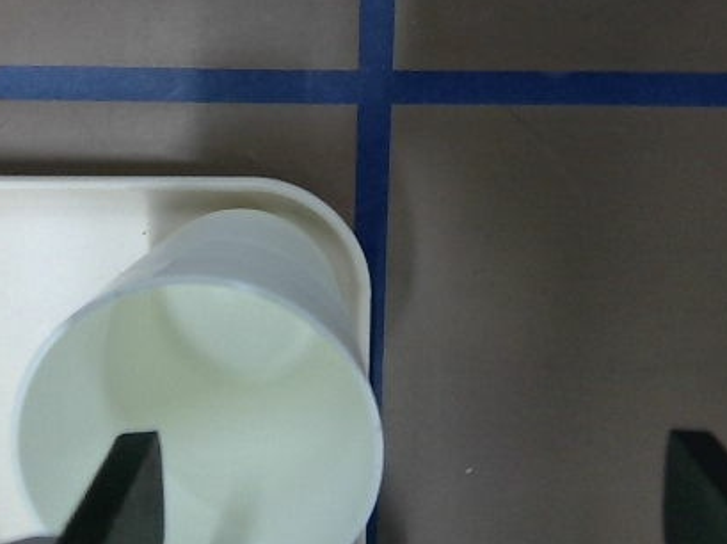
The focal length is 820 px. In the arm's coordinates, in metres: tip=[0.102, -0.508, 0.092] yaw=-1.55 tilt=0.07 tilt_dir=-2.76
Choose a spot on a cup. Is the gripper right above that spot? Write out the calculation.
Cup: pixel (219, 344)
Going straight down, the gripper lands at: (391, 285)
Error right in the image ≈ -0.053 m
Error up in the image ≈ -0.017 m
Image right, in the arm's axes = (cos(yaw), sin(yaw)) = (cos(-1.55), sin(-1.55)) = (0.021, -1.000)
Image up, in the arm's axes = (-sin(yaw), cos(yaw)) = (1.000, 0.021)
Move = error right * image right + error up * image up = -0.053 * (0.021, -1.000) + (-0.017) * (1.000, 0.021) = (-0.018, 0.053) m
New position = tip + move = (0.102, -0.508) + (-0.018, 0.053) = (0.084, -0.455) m
Length of the move = sqrt((-0.018)^2 + 0.053^2) = 0.056 m
Lined up (within 0.02 m)? 0.056 >= 0.02, so no
